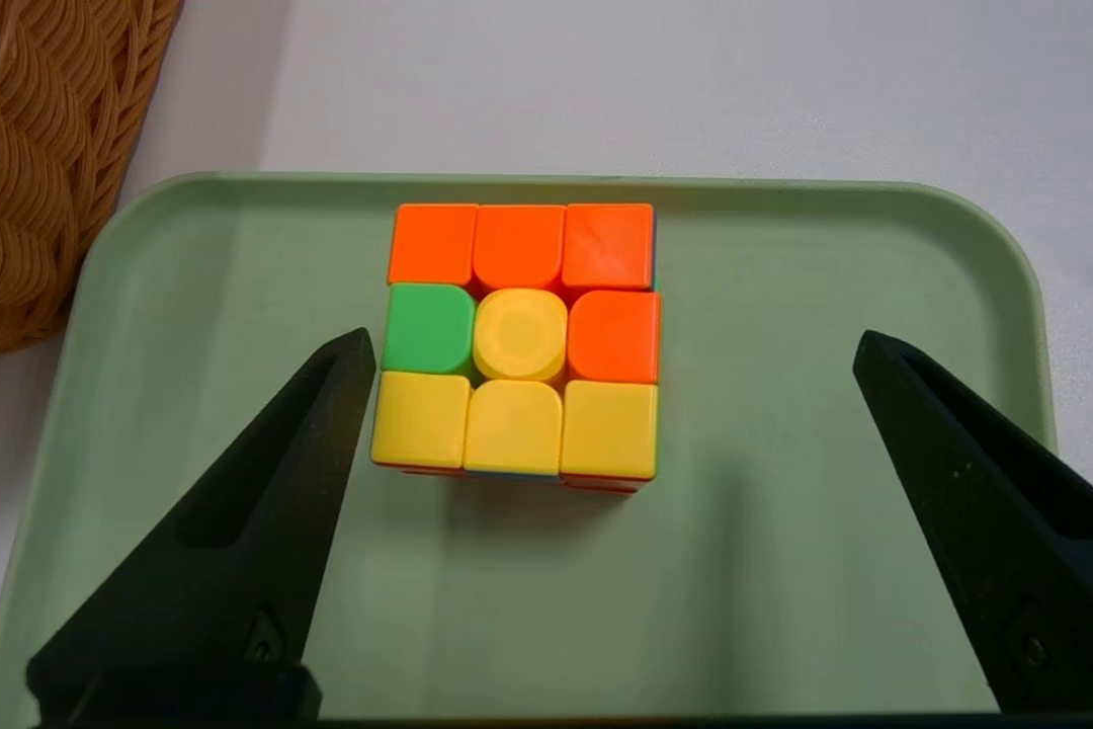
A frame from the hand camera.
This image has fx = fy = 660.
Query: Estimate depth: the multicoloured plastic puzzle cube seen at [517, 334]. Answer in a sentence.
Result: From the viewpoint of this photo, the multicoloured plastic puzzle cube seen at [517, 334] is 12.9 cm away.
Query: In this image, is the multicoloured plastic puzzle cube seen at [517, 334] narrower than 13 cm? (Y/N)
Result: Y
